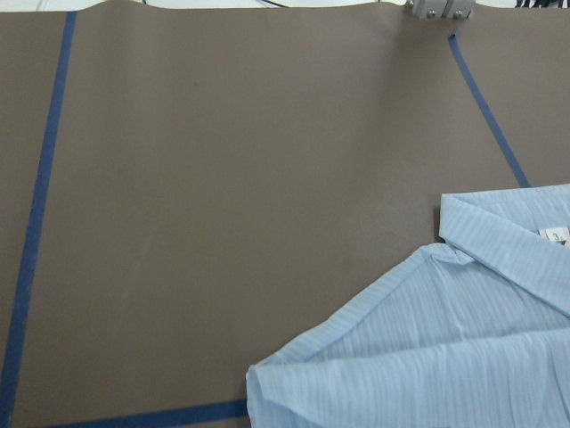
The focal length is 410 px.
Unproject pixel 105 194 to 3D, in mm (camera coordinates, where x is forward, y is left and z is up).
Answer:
(322, 140, 17)

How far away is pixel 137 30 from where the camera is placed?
0.421m

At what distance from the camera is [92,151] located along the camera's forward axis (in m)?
0.342

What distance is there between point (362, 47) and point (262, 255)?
0.869 ft

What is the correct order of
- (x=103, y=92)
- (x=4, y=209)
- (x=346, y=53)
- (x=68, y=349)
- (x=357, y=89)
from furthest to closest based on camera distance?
1. (x=346, y=53)
2. (x=357, y=89)
3. (x=103, y=92)
4. (x=4, y=209)
5. (x=68, y=349)

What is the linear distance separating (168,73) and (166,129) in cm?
7.1

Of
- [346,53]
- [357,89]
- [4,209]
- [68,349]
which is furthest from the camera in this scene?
[346,53]

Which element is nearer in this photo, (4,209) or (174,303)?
(174,303)

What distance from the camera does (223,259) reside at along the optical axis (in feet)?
0.990

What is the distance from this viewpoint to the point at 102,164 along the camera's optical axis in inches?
13.22

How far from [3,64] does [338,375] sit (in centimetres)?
40.2

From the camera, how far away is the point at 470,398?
10.42 inches

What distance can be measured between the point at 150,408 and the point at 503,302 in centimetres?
25.1

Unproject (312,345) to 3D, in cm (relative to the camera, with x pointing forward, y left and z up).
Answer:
(27.4, -1.8, -8.5)

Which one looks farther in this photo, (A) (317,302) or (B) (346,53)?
(B) (346,53)

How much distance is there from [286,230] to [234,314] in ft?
0.248

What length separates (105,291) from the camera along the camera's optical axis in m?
0.282

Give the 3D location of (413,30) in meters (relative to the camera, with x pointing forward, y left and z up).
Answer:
(0.458, -0.142, 0.206)

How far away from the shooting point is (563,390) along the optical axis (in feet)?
0.893

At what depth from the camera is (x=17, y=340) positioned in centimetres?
26.2

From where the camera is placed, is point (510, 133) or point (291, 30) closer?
point (510, 133)

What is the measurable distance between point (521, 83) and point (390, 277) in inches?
11.02

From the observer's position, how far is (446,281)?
0.306 meters
